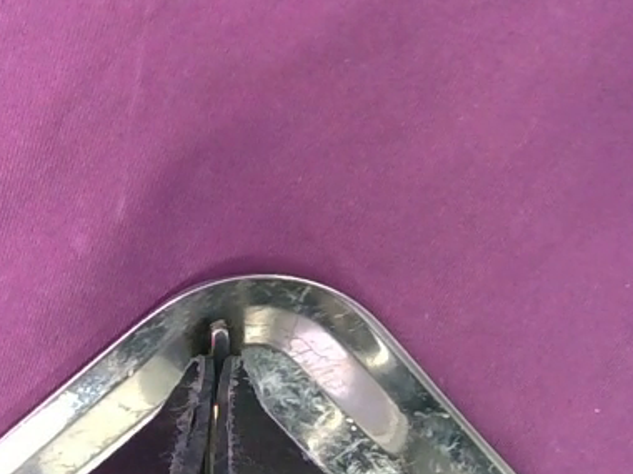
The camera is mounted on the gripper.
> Tell me the distance from the viewpoint to pixel <558, 140>.
a: 0.036 m b: 0.071 m c: 0.018 m d: 0.139 m
d
> does pixel <358, 434> sit closer to the lens than pixel <32, 210> does
a: No b: Yes
a
> Looking at this photo, what's the depth of pixel <400, 296>?
a: 0.077 m b: 0.145 m
b
> Find the depth of pixel <537, 386>.
a: 1.543 m b: 0.721 m c: 0.158 m d: 0.337 m
c
